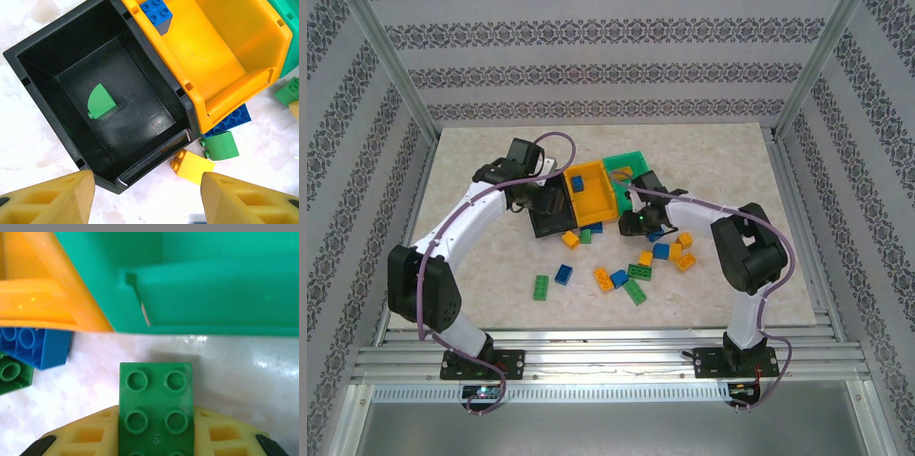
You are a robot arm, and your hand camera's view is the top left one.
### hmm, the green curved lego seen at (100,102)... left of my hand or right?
I'd say left.

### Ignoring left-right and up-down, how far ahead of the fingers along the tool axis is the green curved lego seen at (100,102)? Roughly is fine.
13 cm or so.

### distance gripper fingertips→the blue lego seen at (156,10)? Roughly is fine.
It's 20 cm.

